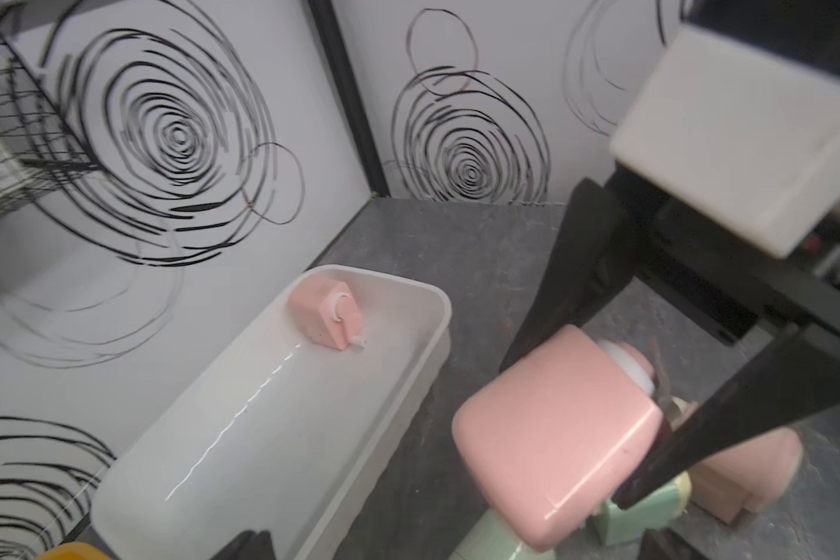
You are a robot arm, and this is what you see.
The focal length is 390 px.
What's the depth to the pink sharpener seen at <556, 430>? No need to be exact. 133 mm.
How much does the pink sharpener seen at <556, 430> measure along its longest side? No need to be exact. 73 mm.
